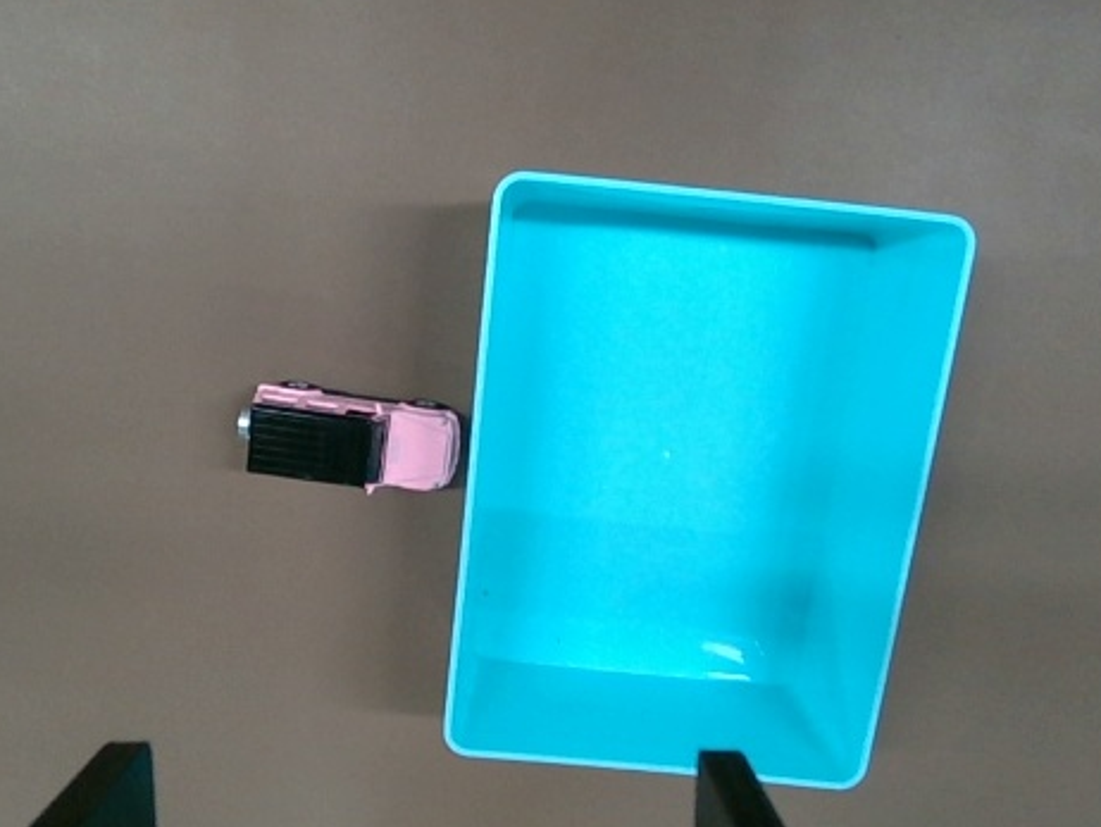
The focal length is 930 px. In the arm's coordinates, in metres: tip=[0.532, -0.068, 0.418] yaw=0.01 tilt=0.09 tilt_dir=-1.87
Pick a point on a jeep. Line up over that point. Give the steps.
Jeep: pixel (349, 442)
Going straight down, the gripper lands at: (482, 428)
Offset right in the image ≈ -0.077 m
Offset up in the image ≈ -0.016 m
Image right, in the arm's axes = (cos(yaw), sin(yaw)) = (cos(0.01), sin(0.01)) = (1.000, 0.010)
Image up, in the arm's axes = (-sin(yaw), cos(yaw)) = (-0.010, 1.000)
Move = offset right * image right + offset up * image up = -0.077 * (1.000, 0.010) + (-0.016) * (-0.010, 1.000) = (-0.077, -0.017) m
Goal = tip + move = (0.532, -0.068) + (-0.077, -0.017) = (0.455, -0.085) m
Length of the move = sqrt((-0.077)^2 + (-0.017)^2) = 0.079 m
Lined up before the move (within 0.02 m)? 0.079 >= 0.02, so no
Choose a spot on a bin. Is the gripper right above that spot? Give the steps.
Bin: pixel (918, 451)
Going straight down, the gripper lands at: (482, 428)
Offset right in the image ≈ 0.212 m
Offset up in the image ≈ -0.010 m
Image right, in the arm's axes = (cos(yaw), sin(yaw)) = (cos(0.01), sin(0.01)) = (1.000, 0.010)
Image up, in the arm's axes = (-sin(yaw), cos(yaw)) = (-0.010, 1.000)
Move = offset right * image right + offset up * image up = 0.212 * (1.000, 0.010) + (-0.010) * (-0.010, 1.000) = (0.212, -0.008) m
Goal = tip + move = (0.532, -0.068) + (0.212, -0.008) = (0.744, -0.076) m
Length of the move = sqrt(0.212^2 + (-0.008)^2) = 0.212 m
Lined up (within 0.02 m)? 0.212 >= 0.02, so no
